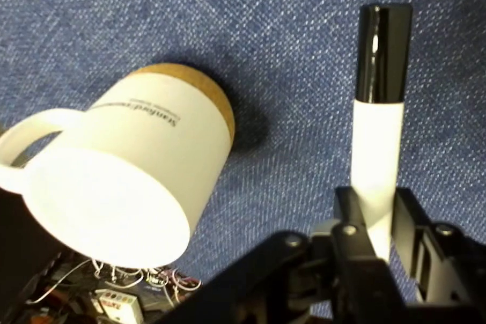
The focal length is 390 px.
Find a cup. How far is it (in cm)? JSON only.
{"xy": [115, 185], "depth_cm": 18.9}
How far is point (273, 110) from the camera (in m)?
0.27
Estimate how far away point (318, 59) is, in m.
0.25
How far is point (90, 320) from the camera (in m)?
2.24
